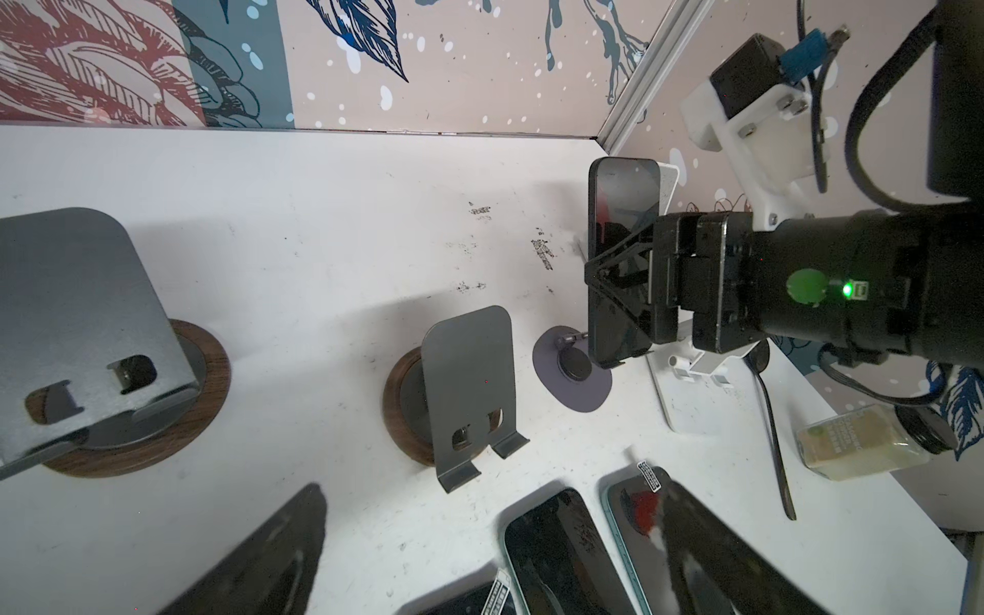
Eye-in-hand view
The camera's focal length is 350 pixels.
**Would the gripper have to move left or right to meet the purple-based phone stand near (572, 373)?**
Right

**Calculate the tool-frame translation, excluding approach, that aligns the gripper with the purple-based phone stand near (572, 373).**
0.081m to the right, 0.118m down

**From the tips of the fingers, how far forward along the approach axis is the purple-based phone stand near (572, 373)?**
0.203m

